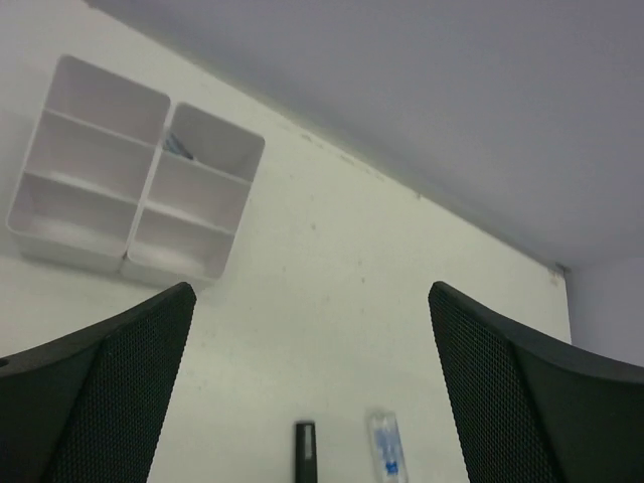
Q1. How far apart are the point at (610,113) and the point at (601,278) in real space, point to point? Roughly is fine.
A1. 47 cm

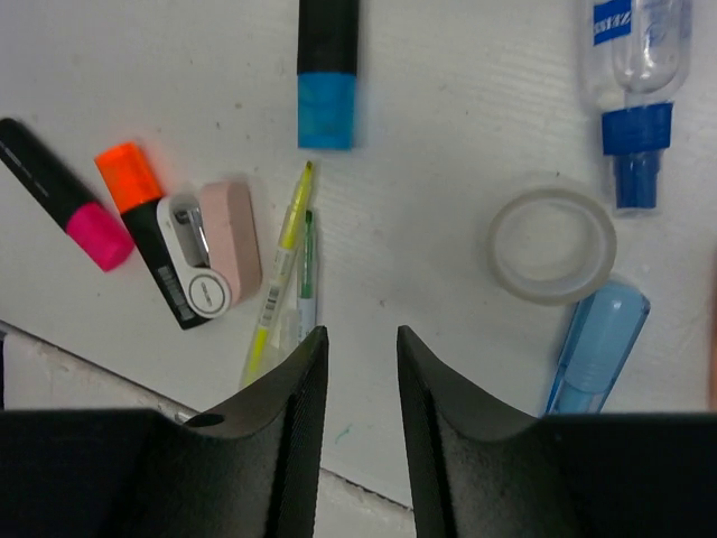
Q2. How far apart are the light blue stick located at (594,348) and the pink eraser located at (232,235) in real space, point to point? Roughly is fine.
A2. 17 cm

